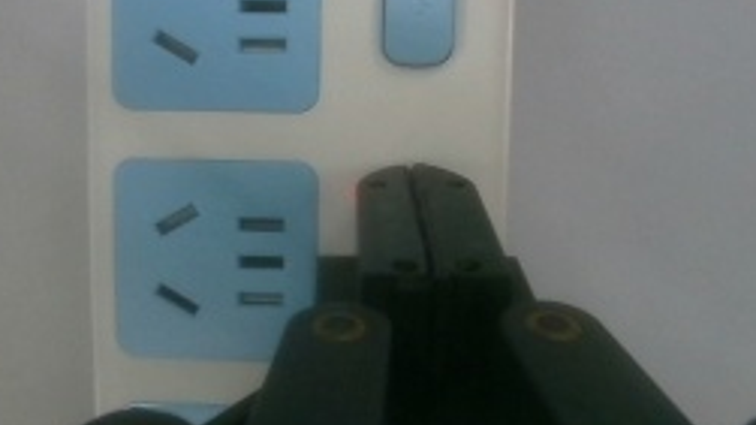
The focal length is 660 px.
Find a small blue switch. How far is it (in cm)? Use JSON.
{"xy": [417, 4], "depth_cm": 10.4}
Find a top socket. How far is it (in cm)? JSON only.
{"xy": [215, 4], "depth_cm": 10.6}
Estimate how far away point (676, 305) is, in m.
0.137
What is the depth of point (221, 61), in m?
0.107
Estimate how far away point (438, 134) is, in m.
0.107
